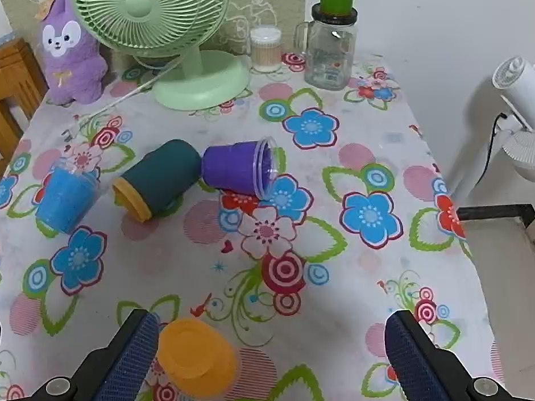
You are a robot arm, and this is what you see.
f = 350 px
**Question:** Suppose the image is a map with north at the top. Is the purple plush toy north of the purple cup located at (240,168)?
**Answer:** yes

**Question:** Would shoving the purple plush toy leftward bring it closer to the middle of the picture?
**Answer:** no

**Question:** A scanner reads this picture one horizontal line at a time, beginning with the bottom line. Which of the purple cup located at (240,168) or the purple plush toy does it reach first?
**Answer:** the purple cup

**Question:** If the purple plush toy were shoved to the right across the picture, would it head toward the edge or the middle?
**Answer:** the middle

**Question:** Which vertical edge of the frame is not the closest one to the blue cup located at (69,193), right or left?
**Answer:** right

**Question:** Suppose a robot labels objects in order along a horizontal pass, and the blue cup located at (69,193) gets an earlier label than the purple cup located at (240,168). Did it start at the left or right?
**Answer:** left

